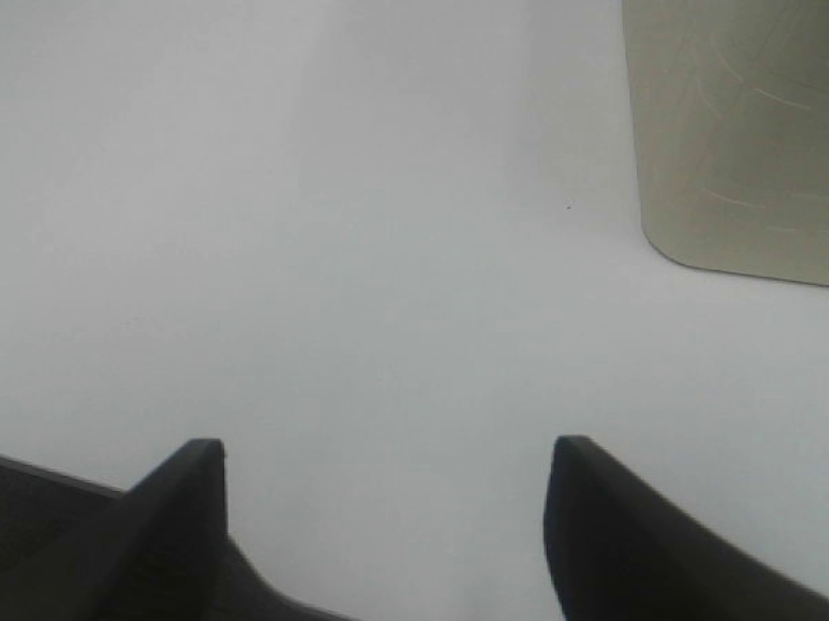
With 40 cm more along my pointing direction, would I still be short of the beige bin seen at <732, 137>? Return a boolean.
false
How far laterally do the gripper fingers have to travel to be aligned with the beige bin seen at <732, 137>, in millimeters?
177 mm to the right, more or less.
